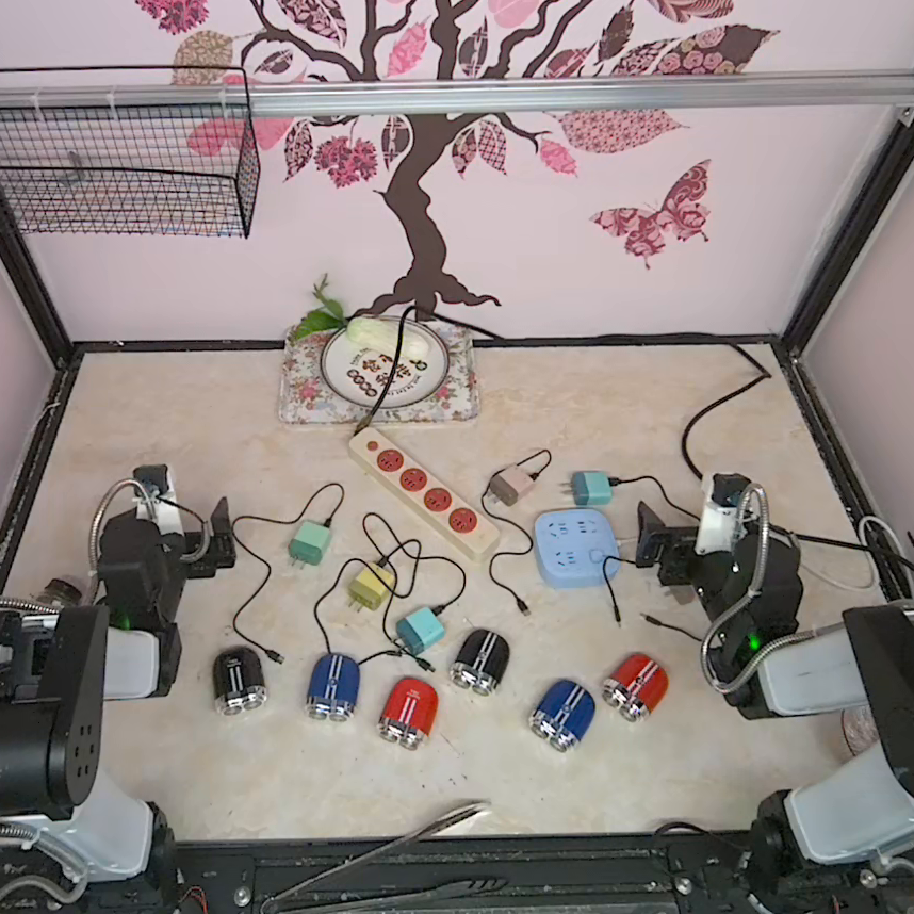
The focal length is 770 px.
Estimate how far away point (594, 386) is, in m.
1.191
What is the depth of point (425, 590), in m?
0.964
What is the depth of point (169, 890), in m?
0.677
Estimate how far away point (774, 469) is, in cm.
108.4
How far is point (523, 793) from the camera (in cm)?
81.7
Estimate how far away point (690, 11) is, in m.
0.898
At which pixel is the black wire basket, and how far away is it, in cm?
(67, 152), 95.6 cm
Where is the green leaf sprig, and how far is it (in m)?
(330, 317), 1.211 m
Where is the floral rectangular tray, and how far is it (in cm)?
(305, 396), 115.9 cm
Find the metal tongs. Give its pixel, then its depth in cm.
(436, 825), 78.9 cm
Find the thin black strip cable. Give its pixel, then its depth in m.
(479, 338), 1.252 m
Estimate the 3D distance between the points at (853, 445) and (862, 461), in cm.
3.5
